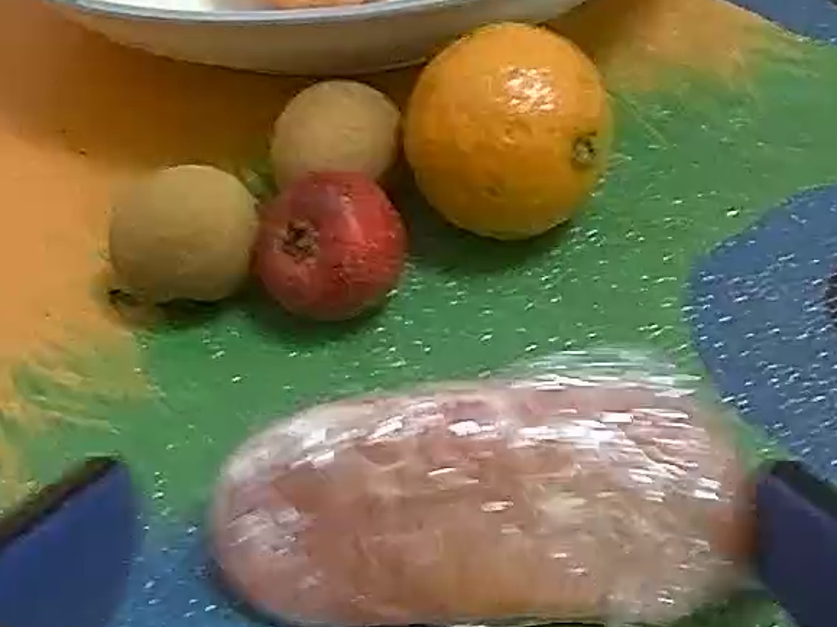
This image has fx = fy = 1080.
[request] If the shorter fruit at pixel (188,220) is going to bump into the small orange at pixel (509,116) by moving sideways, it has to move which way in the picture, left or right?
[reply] right
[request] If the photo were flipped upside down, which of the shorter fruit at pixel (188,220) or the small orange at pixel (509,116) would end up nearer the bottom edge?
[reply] the small orange
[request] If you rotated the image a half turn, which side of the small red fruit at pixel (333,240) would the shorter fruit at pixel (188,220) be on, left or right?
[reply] right
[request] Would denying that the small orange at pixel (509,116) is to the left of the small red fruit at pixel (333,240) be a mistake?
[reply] no
